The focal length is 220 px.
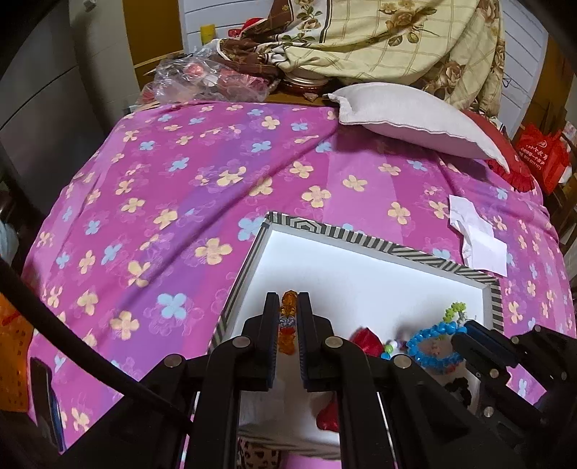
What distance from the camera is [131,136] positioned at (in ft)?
1.27

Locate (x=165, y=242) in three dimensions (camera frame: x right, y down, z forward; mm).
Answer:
(-153, 0, 244)

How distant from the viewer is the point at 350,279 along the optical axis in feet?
0.80

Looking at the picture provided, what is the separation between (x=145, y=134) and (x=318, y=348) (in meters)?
0.56

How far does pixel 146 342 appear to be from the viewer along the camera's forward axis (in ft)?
0.64

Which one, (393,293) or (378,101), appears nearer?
(393,293)

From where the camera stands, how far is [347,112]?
1.013ft

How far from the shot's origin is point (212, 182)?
12.61 inches

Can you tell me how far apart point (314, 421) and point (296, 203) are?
268mm

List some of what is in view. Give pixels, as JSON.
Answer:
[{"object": "orange bracelet", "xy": [287, 323]}]

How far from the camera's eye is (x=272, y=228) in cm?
26.8

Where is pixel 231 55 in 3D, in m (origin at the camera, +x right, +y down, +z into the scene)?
(-0.187, -0.604, 0.509)

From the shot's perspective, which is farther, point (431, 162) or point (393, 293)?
point (431, 162)

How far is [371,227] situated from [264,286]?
0.532ft

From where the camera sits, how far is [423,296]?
0.23m

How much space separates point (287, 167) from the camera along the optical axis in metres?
0.34
